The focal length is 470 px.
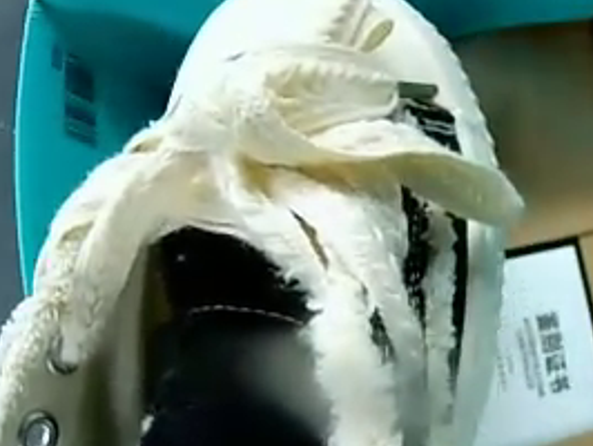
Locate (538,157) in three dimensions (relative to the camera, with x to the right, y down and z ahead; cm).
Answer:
(13.4, -4.3, 24.3)

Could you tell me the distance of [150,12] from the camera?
0.191m

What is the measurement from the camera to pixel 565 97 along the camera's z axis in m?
0.244

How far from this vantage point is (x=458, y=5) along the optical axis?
230mm

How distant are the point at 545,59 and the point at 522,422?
0.221m

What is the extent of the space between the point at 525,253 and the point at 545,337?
4.9 centimetres

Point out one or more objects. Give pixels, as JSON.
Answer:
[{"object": "white shoe", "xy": [273, 219]}]

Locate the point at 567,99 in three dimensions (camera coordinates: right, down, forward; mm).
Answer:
(154, -82, 243)

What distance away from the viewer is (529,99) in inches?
9.80

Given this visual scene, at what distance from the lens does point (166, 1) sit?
0.615 ft

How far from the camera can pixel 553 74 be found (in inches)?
9.72

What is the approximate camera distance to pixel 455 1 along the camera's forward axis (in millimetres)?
225

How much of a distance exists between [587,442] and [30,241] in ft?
0.944

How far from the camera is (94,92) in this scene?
0.632ft
